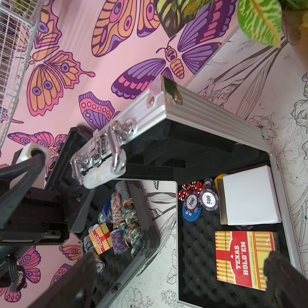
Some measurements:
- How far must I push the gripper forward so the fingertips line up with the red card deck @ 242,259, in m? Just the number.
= 0.111
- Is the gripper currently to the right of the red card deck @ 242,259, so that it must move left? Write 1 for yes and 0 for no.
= 0
